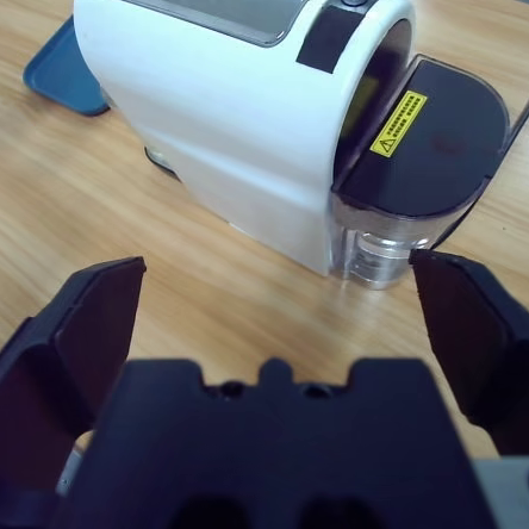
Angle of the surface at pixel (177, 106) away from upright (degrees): 8°
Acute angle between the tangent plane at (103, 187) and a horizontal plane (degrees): 0°
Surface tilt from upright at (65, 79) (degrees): 89°
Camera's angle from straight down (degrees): 22°
